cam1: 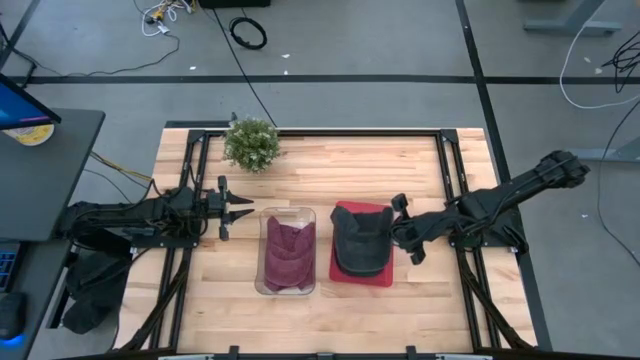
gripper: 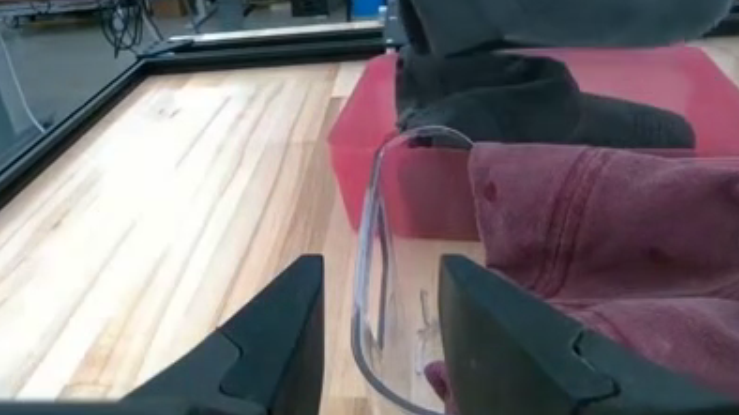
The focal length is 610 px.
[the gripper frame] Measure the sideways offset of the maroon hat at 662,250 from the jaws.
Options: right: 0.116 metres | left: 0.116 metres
right: 0.116 metres
